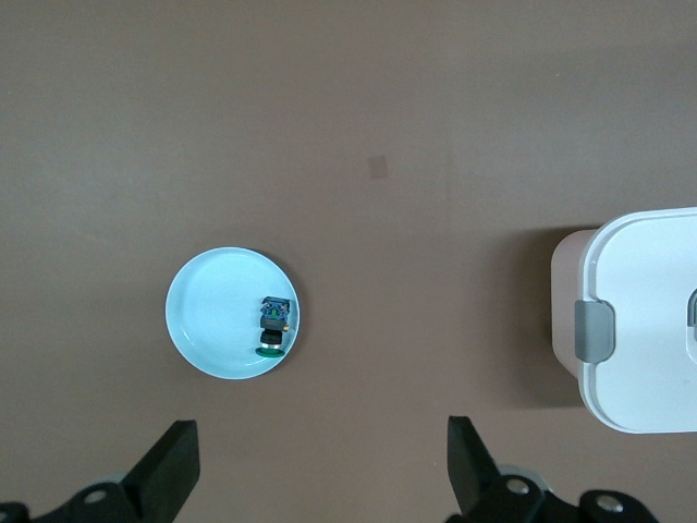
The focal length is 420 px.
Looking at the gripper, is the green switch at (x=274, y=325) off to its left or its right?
left
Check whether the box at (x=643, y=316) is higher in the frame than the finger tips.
yes
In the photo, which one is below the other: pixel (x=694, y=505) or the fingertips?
pixel (x=694, y=505)
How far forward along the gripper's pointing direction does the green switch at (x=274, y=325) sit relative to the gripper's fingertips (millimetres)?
397
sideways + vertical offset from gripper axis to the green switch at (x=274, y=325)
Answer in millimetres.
left by 93, down by 52
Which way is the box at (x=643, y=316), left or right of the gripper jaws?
right
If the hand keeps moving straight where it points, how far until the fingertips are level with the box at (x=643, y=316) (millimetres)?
263
